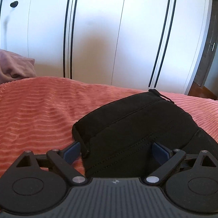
> What distance is the black pants at 131,124 from the camera at (cm)? Number only.
15.3
> Tell me the distance from the viewpoint to the surface at 155,17. [cm] Number only.
74.4
> Report the depth value at the surface at 168,163. [cm] Number only.
7.2
> What's the z-distance of the surface at 155,148 from the camera (cm)? Number only.
12.3
> The surface at 87,205 vs the surface at 116,18, which is nearer the lens?
surface at 87,205
> Estimate the camera's range to the surface at 183,86. [cm] Number only.
107.9
> Any idea how far the black pants at 131,124 is from the surface at 168,163 (cm)? Number only.
8.4
> distance camera the surface at 148,118
[cm] Number only.
16.1
